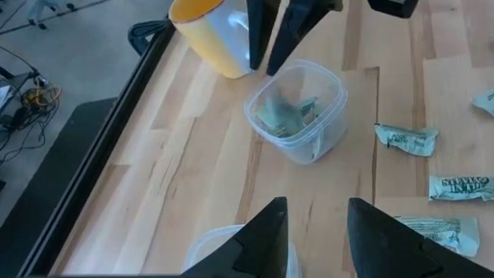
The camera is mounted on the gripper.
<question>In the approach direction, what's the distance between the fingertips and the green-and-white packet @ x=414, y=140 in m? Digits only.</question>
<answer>0.161</answer>
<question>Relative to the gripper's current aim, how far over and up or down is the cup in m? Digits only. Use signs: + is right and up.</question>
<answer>-0.098, +0.083</answer>
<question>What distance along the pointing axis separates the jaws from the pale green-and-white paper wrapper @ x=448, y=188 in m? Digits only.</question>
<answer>0.116</answer>
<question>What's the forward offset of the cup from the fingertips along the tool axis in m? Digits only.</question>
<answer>0.260</answer>
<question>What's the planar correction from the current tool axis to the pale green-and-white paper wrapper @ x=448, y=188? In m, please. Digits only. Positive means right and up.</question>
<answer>+0.109, -0.047</answer>
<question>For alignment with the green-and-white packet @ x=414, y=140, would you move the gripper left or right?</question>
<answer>right</answer>
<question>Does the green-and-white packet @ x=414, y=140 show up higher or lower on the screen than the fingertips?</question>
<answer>higher</answer>
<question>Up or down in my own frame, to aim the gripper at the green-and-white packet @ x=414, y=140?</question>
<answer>down</answer>
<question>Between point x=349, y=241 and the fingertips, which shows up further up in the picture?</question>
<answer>the fingertips</answer>
